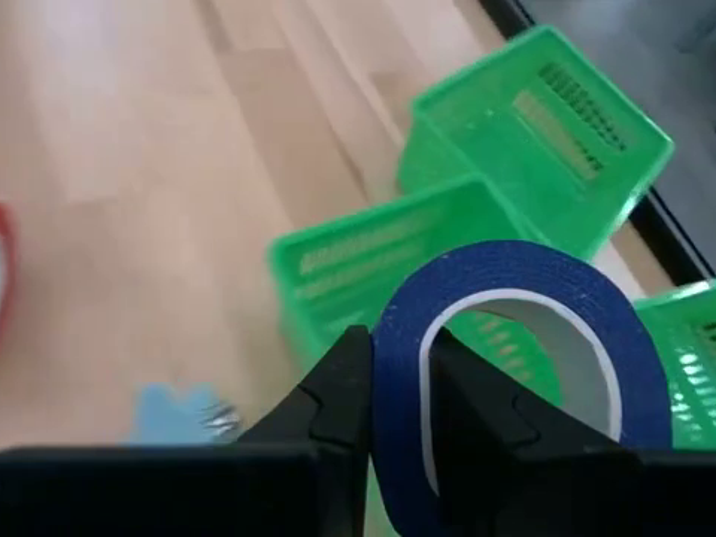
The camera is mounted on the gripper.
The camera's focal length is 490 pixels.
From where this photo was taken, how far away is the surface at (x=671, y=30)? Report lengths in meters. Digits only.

2.120

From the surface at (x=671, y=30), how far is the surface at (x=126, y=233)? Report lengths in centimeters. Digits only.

262.9

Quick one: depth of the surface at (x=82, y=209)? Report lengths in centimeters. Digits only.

21.0

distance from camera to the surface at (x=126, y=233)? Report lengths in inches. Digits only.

8.3

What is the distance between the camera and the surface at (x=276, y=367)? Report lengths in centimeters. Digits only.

21.0

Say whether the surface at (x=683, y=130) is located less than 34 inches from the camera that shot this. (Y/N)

N.

